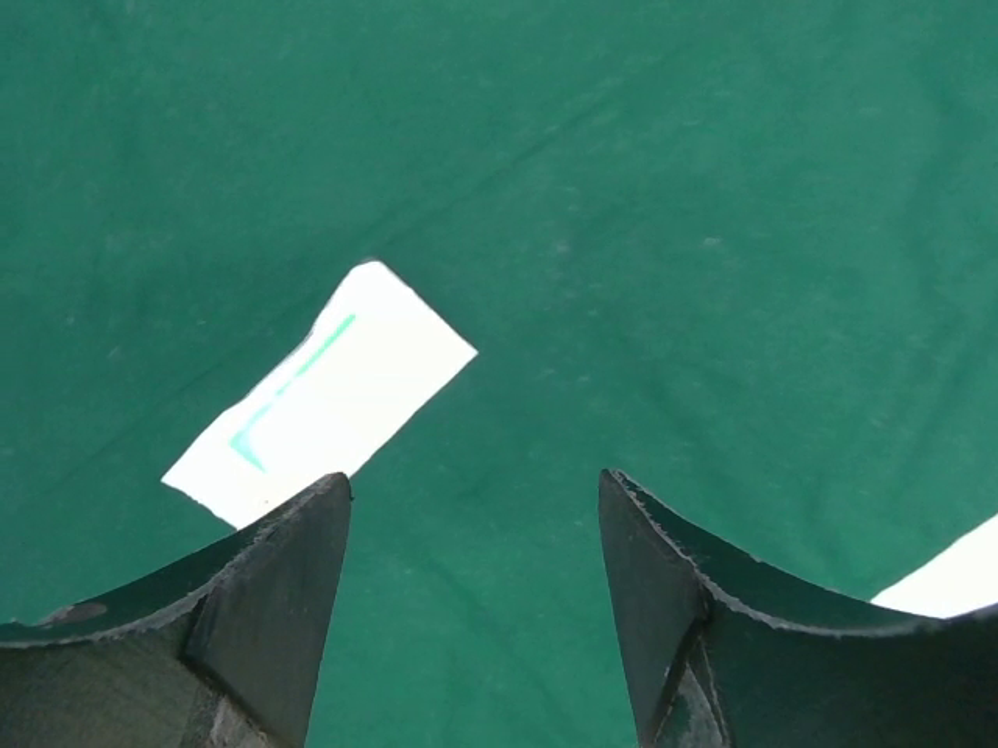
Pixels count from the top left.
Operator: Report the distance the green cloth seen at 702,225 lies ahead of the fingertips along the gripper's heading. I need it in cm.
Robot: approx. 13.8 centimeters
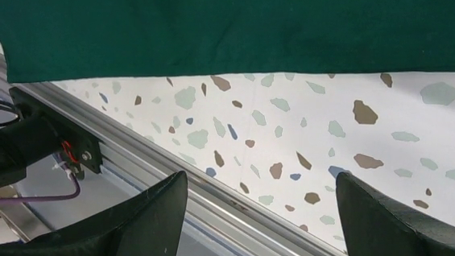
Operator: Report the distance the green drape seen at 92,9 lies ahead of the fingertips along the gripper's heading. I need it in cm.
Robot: approx. 21.0 centimeters
